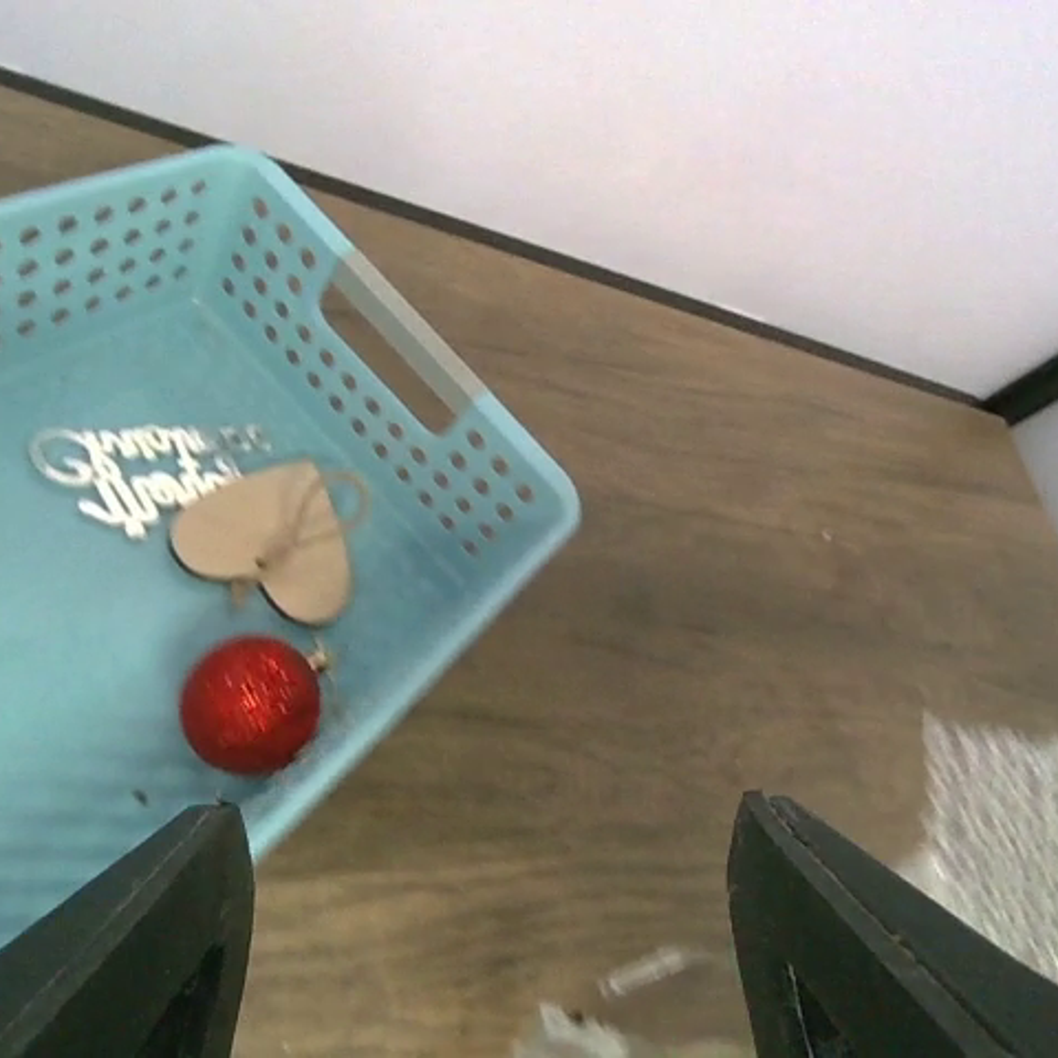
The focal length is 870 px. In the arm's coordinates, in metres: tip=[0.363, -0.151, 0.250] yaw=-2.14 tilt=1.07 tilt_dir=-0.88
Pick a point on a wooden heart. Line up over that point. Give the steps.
Wooden heart: pixel (270, 530)
Spot straight below the gripper: (136, 995)
Offset right in the picture ≈ 0.018 m
Offset up in the picture ≈ 0.173 m
Picture right, in the arm's axes = (cos(yaw), sin(yaw)) = (cos(-2.14), sin(-2.14)) = (-0.539, -0.842)
Picture up, in the arm's axes = (-sin(yaw), cos(yaw)) = (0.842, -0.539)
Move = offset right · picture right + offset up · picture up = 0.018 · (-0.539, -0.842) + 0.173 · (0.842, -0.539) = (0.136, -0.108) m
Goal = tip + move = (0.363, -0.151) + (0.136, -0.108) = (0.499, -0.259) m
Distance to move = √(0.136² + (-0.108)²) = 0.174 m
Lined up to begin with (within 0.02 m)? 0.174 ≥ 0.02, so no
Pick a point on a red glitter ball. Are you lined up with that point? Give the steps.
Red glitter ball: pixel (250, 704)
Spot straight below the gripper: (136, 995)
Offset right in the picture ≈ 0.013 m
Offset up in the picture ≈ 0.084 m
Picture right, in the arm's axes = (cos(yaw), sin(yaw)) = (cos(-2.14), sin(-2.14)) = (-0.539, -0.842)
Picture up, in the arm's axes = (-sin(yaw), cos(yaw)) = (0.842, -0.539)
Move = offset right · picture right + offset up · picture up = 0.013 · (-0.539, -0.842) + 0.084 · (0.842, -0.539) = (0.064, -0.056) m
Goal = tip + move = (0.363, -0.151) + (0.064, -0.056) = (0.427, -0.207) m
Distance to move = √(0.064² + (-0.056)²) = 0.085 m
Lined up (within 0.02 m)? 0.085 ≥ 0.02, so no
